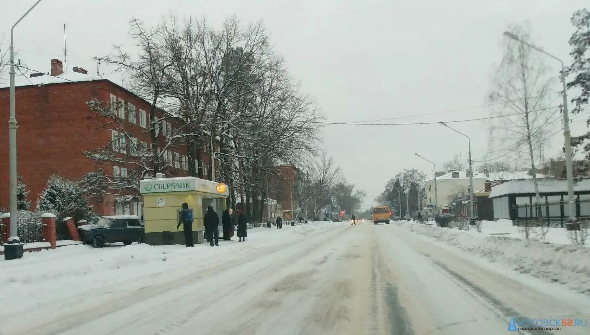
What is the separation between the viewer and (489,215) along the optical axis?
54469 millimetres

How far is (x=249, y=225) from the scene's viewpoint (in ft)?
150

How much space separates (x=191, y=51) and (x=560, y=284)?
95.3 feet

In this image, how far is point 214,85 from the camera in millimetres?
34562

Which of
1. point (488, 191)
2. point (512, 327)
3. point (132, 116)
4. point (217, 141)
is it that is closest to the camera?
point (512, 327)

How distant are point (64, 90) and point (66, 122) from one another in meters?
2.90

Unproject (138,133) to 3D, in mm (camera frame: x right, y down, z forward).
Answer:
(-15841, -3492, 50156)

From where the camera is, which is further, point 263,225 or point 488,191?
point 488,191

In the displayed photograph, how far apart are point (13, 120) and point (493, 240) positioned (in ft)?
56.4

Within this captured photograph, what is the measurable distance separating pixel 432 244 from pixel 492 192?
29.5m

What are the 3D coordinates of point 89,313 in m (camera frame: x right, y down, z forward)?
(-3.13, 2.23, 7.53)

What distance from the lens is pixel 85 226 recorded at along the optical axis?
86.3 ft

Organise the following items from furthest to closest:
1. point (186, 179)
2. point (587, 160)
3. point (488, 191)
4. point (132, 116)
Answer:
point (488, 191) → point (132, 116) → point (587, 160) → point (186, 179)

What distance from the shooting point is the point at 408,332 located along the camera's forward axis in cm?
593

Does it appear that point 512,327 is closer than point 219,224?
Yes

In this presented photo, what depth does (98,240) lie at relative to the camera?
26156 mm

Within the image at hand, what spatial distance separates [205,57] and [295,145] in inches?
353

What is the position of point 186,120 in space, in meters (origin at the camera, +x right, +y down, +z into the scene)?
(-7.27, -3.16, 33.19)

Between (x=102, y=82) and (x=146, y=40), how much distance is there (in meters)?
14.3

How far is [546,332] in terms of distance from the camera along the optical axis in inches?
233

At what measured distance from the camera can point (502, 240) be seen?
16.0m

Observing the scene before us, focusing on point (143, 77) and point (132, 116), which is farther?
point (132, 116)

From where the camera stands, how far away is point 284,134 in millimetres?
36094
